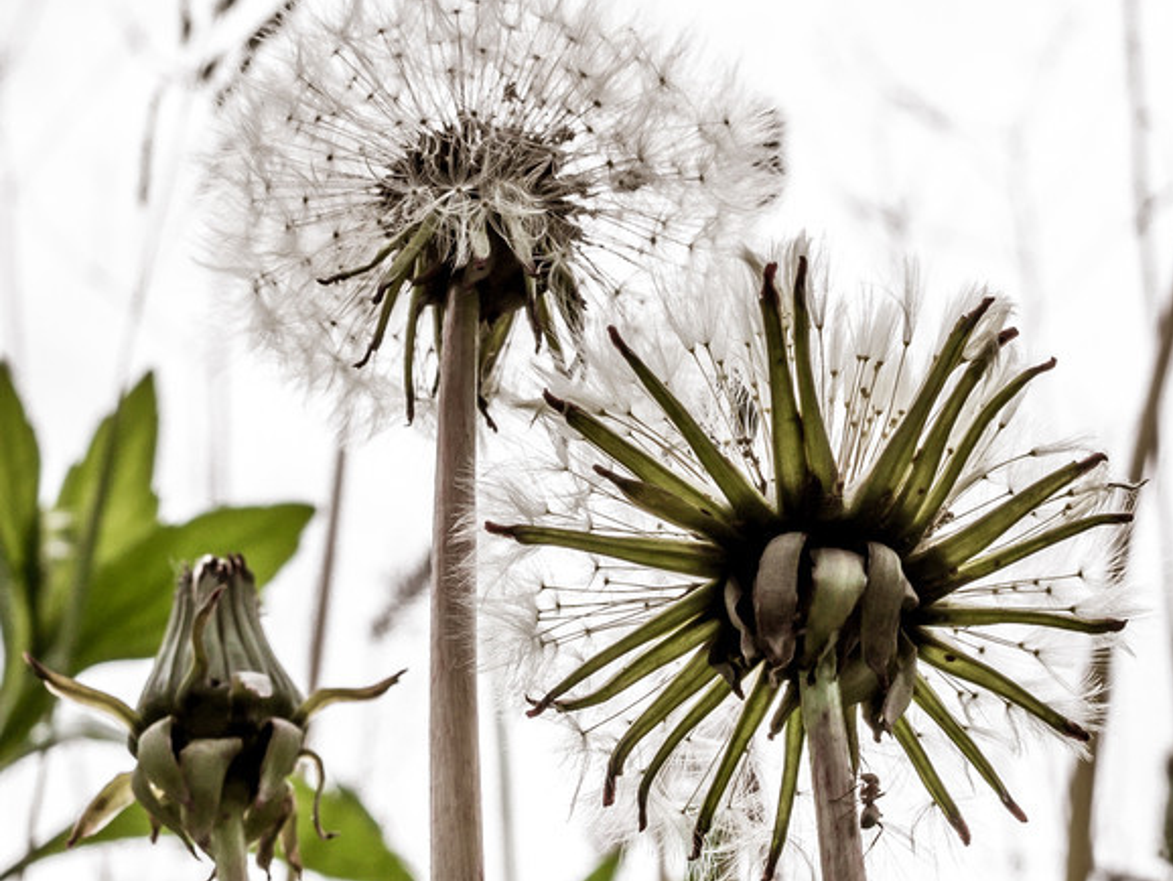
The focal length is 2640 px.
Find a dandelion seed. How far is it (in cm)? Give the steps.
Location: (806, 547)
Edge pixels: (508, 583), (1125, 520)
Size in pixels = sqrt((1125 - 508)**2 + (583 - 520)**2) = 620 px
Actual size ~ 4.4 cm
Distance = focal length * actual size / size in pixels = 2640 * 4.4 / 620 = 18.7 cm
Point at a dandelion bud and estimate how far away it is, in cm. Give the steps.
Location: (210, 721)
Edge pixels: (193, 849), (232, 555)
Size in pixels = sqrt((232 - 193)**2 + (849 - 555)**2) = 297 px
Actual size ~ 2.0 cm
Distance = focal length * actual size / size in pixels = 2640 * 2.0 / 297 = 17.8 cm
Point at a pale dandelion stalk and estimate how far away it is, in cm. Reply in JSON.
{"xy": [465, 244], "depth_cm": 19.2}
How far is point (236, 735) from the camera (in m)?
0.179
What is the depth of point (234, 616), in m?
0.183
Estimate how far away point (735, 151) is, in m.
0.211
